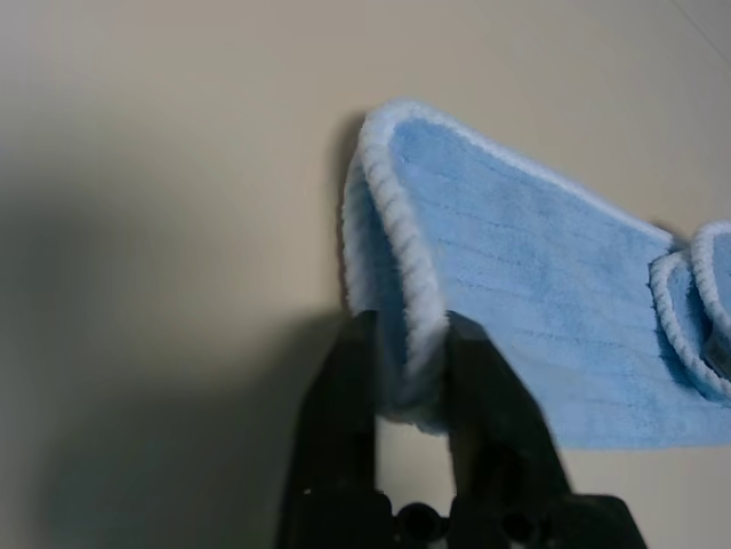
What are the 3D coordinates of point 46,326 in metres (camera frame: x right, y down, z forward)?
(-0.070, 0.011, 0.097)

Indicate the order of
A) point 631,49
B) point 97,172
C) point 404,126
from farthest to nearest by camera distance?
point 631,49 → point 404,126 → point 97,172

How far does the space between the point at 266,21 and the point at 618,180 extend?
0.231 m

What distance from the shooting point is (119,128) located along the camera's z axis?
115 millimetres

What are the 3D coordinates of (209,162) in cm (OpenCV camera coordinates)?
(-4.5, -3.2, 12.7)

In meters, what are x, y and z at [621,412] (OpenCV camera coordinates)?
(0.097, 0.051, 0.169)

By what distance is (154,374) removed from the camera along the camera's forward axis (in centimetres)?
10.7

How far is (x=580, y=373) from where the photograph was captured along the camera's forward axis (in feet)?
0.536

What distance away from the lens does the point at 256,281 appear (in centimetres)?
12.7

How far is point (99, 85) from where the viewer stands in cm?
11.5

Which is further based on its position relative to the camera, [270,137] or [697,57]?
[697,57]

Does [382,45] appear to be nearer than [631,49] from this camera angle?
Yes

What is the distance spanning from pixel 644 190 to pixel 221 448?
30.8cm

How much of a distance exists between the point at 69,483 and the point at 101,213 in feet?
0.199

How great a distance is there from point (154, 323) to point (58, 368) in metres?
0.022

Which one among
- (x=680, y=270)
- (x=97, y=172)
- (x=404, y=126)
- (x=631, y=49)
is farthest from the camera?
(x=631, y=49)

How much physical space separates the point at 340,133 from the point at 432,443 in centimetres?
11.0

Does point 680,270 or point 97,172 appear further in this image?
point 680,270

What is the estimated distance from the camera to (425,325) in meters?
0.107

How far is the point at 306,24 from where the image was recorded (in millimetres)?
160

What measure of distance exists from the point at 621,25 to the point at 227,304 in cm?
38.6

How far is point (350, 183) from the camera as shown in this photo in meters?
0.146

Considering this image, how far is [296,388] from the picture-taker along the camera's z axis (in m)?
0.126
